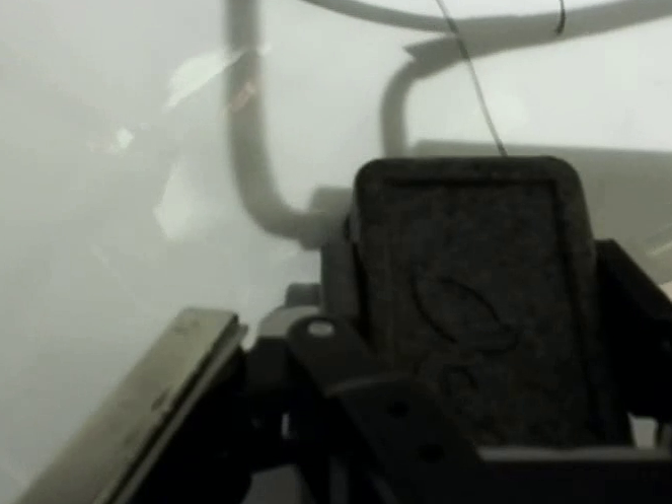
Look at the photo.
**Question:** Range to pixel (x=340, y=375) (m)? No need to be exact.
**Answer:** 0.11 metres

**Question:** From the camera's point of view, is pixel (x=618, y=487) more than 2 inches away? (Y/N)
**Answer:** Y

